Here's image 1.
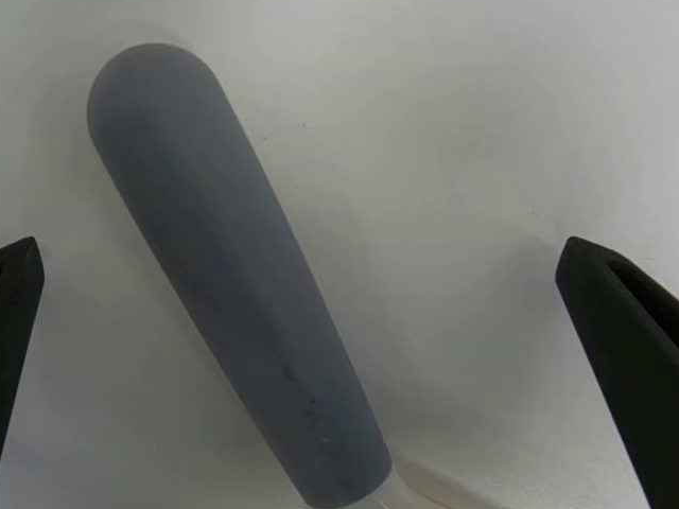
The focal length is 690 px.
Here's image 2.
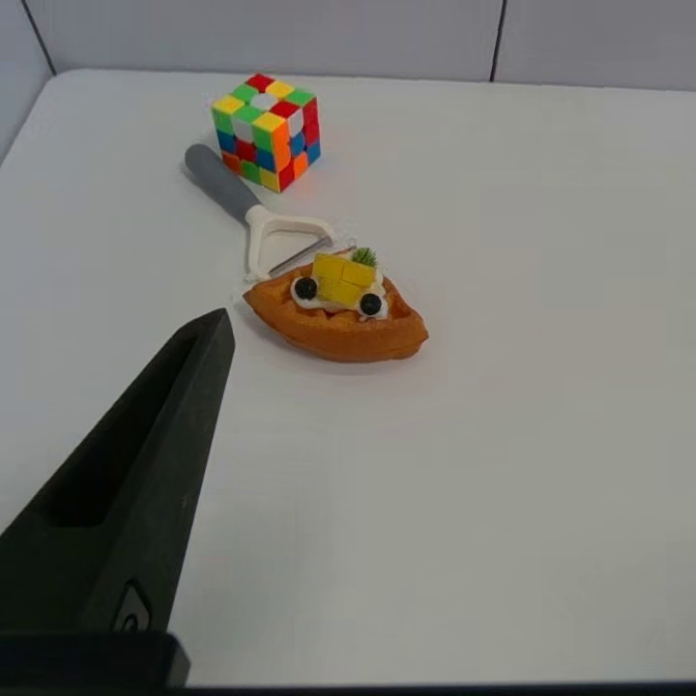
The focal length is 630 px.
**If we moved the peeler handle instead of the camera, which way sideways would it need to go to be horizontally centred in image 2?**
right

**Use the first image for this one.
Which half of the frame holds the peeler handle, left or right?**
left

